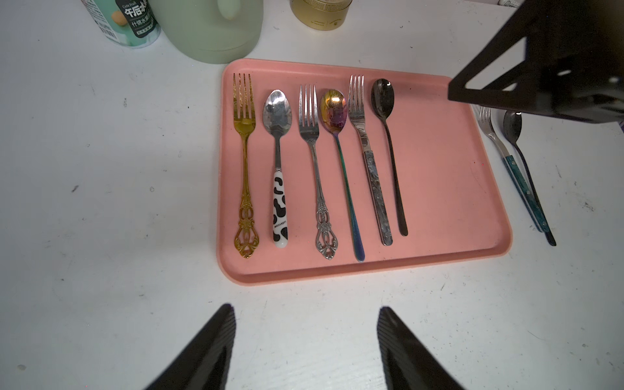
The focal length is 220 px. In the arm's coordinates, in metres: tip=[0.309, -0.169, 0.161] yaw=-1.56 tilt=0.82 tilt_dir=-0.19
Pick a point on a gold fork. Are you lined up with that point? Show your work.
Gold fork: pixel (245, 240)
Spot straight below the gripper: (279, 288)
Offset right in the image ≈ -0.039 m
Offset up in the image ≈ 0.046 m
Image right, in the arm's axes = (cos(yaw), sin(yaw)) = (cos(-1.56), sin(-1.56)) = (0.011, -1.000)
Image up, in the arm's axes = (-sin(yaw), cos(yaw)) = (1.000, 0.011)
Move = offset right · image right + offset up · image up = -0.039 · (0.011, -1.000) + 0.046 · (1.000, 0.011) = (0.046, 0.040) m
New position = tip + move = (0.309, -0.169) + (0.046, 0.040) = (0.355, -0.129) m
Length of the move = √(0.046² + 0.040²) = 0.061 m
Lined up (within 0.02 m)? 0.061 ≥ 0.02, so no
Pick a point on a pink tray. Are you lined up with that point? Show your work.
Pink tray: pixel (458, 222)
Spot straight below the gripper: (279, 288)
Offset right in the image ≈ 0.240 m
Offset up in the image ≈ 0.074 m
Image right, in the arm's axes = (cos(yaw), sin(yaw)) = (cos(-1.56), sin(-1.56)) = (0.011, -1.000)
Image up, in the arm's axes = (-sin(yaw), cos(yaw)) = (1.000, 0.011)
Move = offset right · image right + offset up · image up = 0.240 · (0.011, -1.000) + 0.074 · (1.000, 0.011) = (0.077, -0.239) m
New position = tip + move = (0.309, -0.169) + (0.077, -0.239) = (0.386, -0.408) m
Length of the move = √(0.077² + (-0.239)²) = 0.251 m
Lined up (within 0.02 m)? 0.251 ≥ 0.02, so no
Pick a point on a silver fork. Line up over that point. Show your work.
Silver fork: pixel (308, 117)
Spot straight below the gripper: (279, 288)
Offset right in the image ≈ 0.031 m
Offset up in the image ≈ 0.203 m
Image right, in the arm's axes = (cos(yaw), sin(yaw)) = (cos(-1.56), sin(-1.56)) = (0.011, -1.000)
Image up, in the arm's axes = (-sin(yaw), cos(yaw)) = (1.000, 0.011)
Move = offset right · image right + offset up · image up = 0.031 · (0.011, -1.000) + 0.203 · (1.000, 0.011) = (0.203, -0.029) m
New position = tip + move = (0.309, -0.169) + (0.203, -0.029) = (0.512, -0.198) m
Length of the move = √(0.203² + (-0.029)²) = 0.205 m
Lined up to begin with (within 0.02 m)? 0.205 ≥ 0.02, so no
